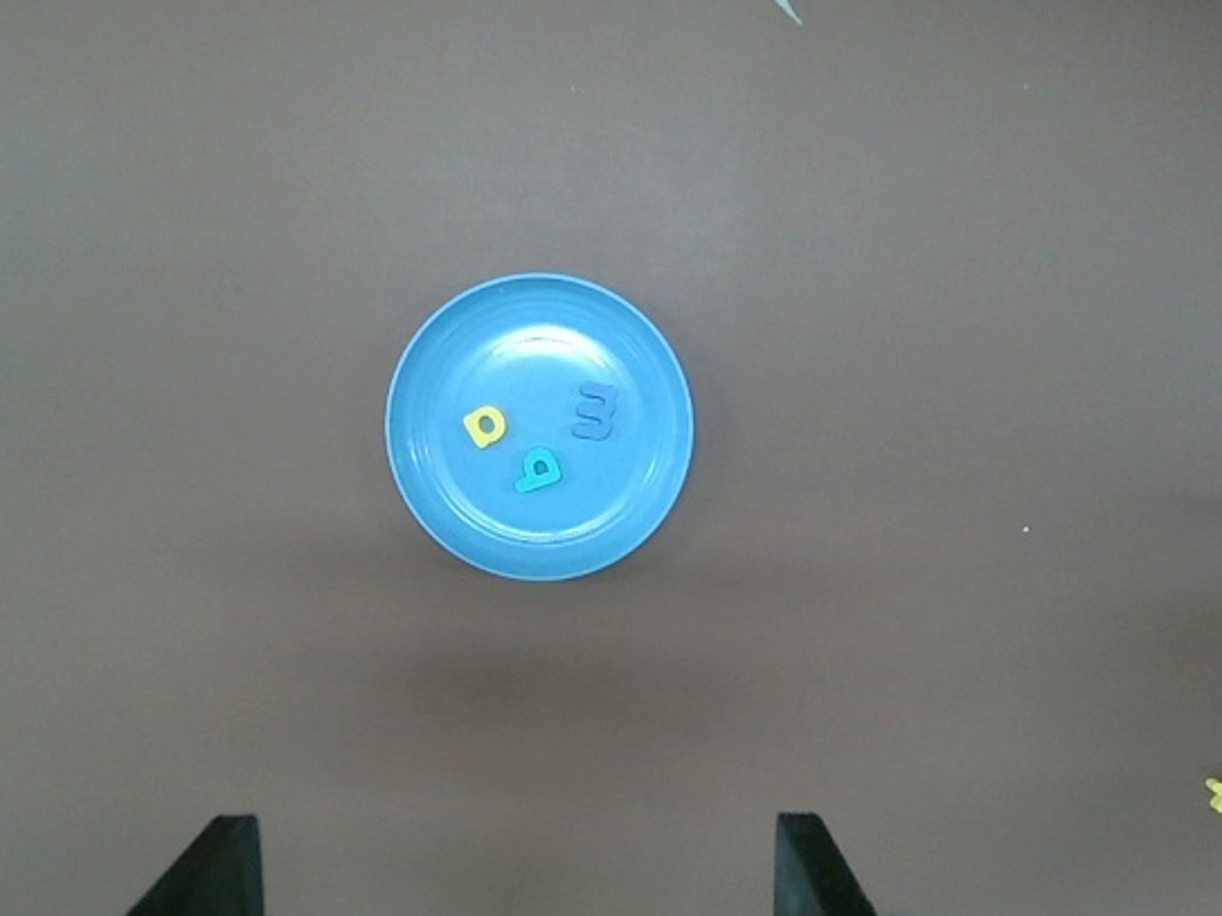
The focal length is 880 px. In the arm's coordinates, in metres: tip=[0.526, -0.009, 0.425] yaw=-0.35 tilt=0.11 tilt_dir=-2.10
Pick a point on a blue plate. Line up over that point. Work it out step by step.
Blue plate: pixel (536, 415)
Going straight down, the gripper lands at: (573, 469)
Offset right in the picture ≈ -0.024 m
Offset up in the picture ≈ 0.036 m
Picture right, in the arm's axes = (cos(yaw), sin(yaw)) = (cos(-0.35), sin(-0.35)) = (0.939, -0.343)
Picture up, in the arm's axes = (-sin(yaw), cos(yaw)) = (0.343, 0.939)
Move = offset right · picture right + offset up · picture up = -0.024 · (0.939, -0.343) + 0.036 · (0.343, 0.939) = (-0.010, 0.042) m
Target = tip + move = (0.526, -0.009) + (-0.010, 0.042) = (0.516, 0.033) m
Length of the move = √((-0.010)² + 0.042²) = 0.043 m
Lined up already (within 0.02 m)? 0.043 ≥ 0.02, so no
